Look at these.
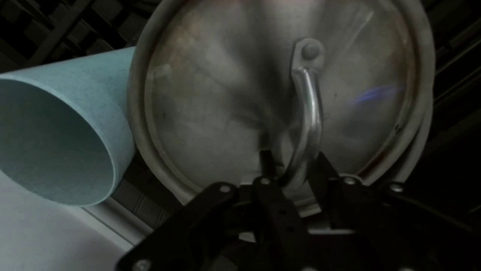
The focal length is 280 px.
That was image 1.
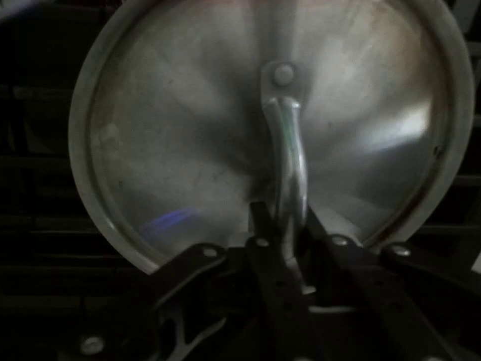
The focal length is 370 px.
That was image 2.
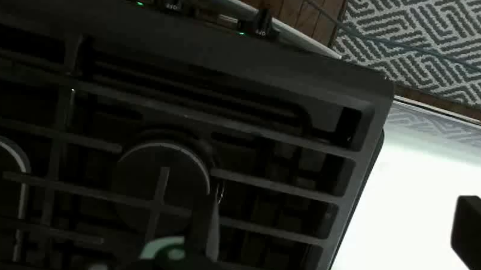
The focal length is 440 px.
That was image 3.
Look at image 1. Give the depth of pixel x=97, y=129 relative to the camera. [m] 0.142 metres
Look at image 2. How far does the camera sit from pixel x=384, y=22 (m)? 0.151 metres
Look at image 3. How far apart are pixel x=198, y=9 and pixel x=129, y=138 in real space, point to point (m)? 0.159 metres
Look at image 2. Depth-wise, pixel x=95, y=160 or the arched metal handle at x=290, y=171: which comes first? the arched metal handle at x=290, y=171
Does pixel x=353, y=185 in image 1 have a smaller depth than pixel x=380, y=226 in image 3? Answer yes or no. yes
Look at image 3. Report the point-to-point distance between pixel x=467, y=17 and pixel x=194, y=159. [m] 1.208 metres
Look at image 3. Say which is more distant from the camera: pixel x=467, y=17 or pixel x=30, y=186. pixel x=467, y=17
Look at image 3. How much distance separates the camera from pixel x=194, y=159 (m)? 0.459 metres
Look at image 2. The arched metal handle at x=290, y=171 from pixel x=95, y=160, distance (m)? 0.092 metres
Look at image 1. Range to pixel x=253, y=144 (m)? 0.176 metres
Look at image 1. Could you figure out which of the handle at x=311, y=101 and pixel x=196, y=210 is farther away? the handle at x=311, y=101
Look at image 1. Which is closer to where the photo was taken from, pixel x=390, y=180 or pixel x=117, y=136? pixel x=117, y=136
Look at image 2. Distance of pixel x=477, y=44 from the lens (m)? 0.268 metres
